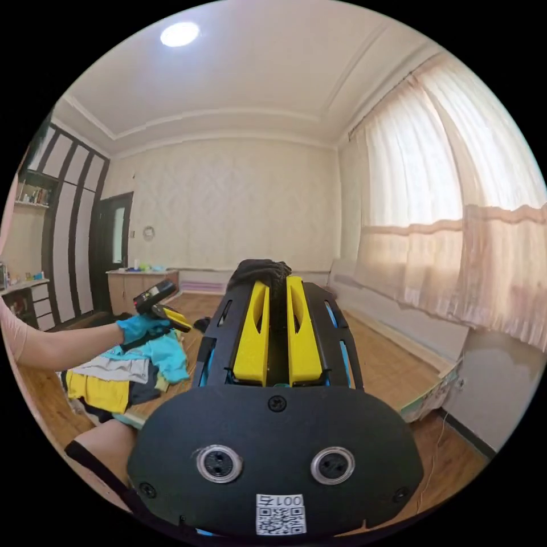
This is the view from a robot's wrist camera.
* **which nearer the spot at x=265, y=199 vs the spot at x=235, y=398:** the spot at x=235, y=398
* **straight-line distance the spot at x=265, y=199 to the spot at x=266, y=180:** 29 cm
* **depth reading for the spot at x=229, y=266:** 206 cm
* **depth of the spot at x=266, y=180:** 196 cm
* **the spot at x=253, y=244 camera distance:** 207 cm
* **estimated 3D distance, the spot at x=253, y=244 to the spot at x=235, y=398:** 209 cm
